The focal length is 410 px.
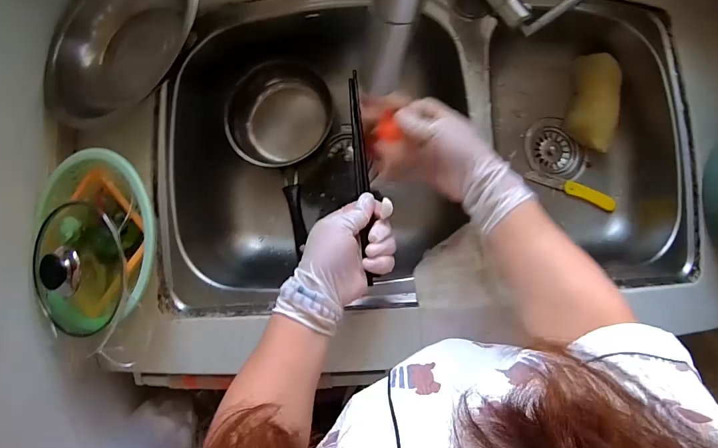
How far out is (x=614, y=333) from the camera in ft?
0.923

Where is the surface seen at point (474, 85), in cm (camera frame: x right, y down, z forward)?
(14.4, -18.2, 49.2)

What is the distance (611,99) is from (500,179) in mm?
389

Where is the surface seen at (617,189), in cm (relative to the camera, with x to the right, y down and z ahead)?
(43.4, -7.1, 59.3)

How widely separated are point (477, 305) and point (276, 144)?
428mm

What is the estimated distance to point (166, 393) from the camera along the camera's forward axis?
573 millimetres

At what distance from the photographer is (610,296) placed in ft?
0.984

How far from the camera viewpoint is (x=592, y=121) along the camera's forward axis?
0.583m

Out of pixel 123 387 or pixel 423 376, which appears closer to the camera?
pixel 423 376

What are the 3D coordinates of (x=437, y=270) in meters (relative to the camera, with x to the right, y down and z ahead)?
(0.093, 0.056, 0.482)

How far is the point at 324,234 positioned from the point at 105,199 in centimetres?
31.3

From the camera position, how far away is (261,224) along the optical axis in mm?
651

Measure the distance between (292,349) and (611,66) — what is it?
655 mm

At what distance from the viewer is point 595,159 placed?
0.623 metres

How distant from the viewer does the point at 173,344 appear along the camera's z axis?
502mm

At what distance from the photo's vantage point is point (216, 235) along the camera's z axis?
63.4 cm

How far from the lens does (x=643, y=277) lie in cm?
46.8

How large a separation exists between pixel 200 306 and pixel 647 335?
1.689ft

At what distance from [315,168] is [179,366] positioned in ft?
1.216
